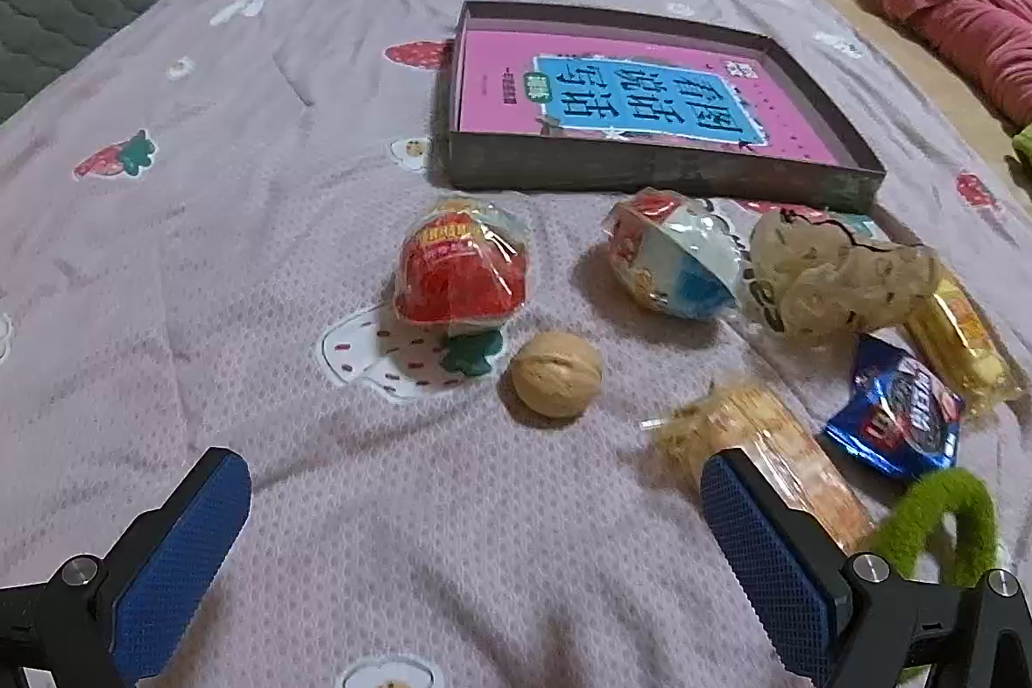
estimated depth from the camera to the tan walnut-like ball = 0.200 m
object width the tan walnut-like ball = 0.033 m
